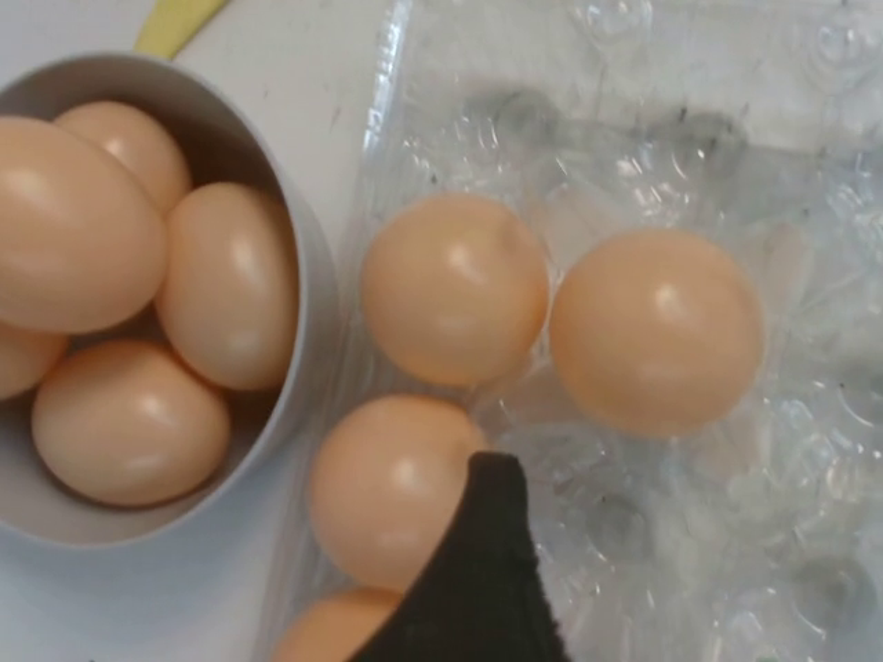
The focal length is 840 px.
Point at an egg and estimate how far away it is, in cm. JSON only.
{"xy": [393, 483], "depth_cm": 18.5}
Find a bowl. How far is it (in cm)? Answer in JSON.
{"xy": [304, 333], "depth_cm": 18.7}
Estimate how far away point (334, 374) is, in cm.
22.9
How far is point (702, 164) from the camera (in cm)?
20.7
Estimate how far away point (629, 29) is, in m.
0.21
